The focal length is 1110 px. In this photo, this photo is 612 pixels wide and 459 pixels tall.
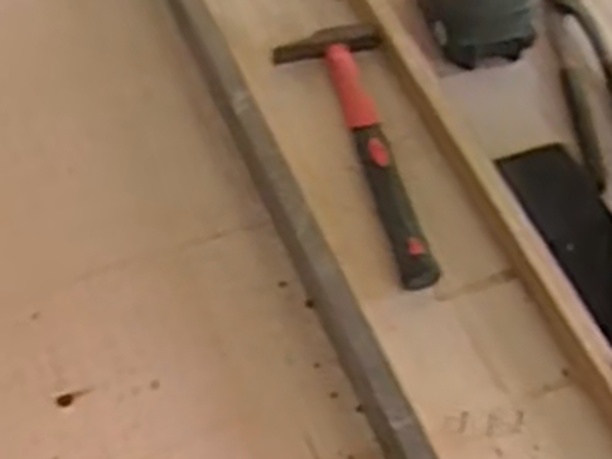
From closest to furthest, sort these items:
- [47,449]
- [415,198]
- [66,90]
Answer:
[47,449], [415,198], [66,90]

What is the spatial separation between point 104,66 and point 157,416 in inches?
12.36

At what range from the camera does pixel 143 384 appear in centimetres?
72.1

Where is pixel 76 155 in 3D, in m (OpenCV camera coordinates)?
(-0.172, -0.055, 0.838)

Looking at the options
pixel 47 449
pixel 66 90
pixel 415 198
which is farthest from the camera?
pixel 66 90

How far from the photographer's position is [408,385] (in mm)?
688

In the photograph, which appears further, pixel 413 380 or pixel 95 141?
pixel 95 141

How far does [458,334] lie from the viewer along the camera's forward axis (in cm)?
72.9

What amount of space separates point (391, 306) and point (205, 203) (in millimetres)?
167

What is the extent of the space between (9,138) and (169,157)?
125 millimetres

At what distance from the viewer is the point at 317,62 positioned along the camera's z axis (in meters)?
0.866

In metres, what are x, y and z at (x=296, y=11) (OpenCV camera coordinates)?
(-0.008, -0.175, 0.894)

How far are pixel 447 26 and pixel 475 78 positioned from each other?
0.154 feet

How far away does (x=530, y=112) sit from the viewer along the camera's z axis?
0.881 m

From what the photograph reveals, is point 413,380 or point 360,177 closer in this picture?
point 413,380

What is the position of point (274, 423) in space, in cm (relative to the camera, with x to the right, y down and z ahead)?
(-2.0, 12.4, 70.8)

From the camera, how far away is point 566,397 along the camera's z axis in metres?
0.706

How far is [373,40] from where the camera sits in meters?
0.882

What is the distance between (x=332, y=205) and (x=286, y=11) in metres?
0.195

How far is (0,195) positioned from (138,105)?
12.6cm

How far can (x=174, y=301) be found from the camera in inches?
29.84

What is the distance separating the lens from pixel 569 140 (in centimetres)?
86.4

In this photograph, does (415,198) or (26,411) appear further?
(415,198)
